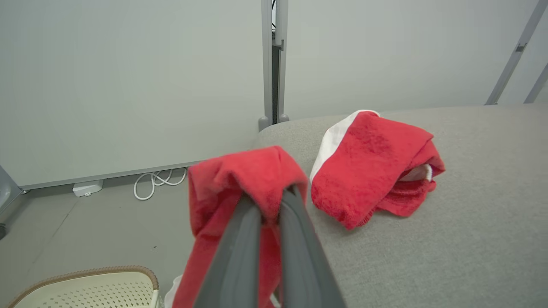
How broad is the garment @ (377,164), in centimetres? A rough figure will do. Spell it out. Fourteen centimetres
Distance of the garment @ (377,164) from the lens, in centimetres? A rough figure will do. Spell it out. Twenty-three centimetres
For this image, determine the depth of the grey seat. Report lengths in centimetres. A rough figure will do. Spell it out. Twenty-two centimetres
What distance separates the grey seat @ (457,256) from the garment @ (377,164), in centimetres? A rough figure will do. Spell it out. Thirteen centimetres
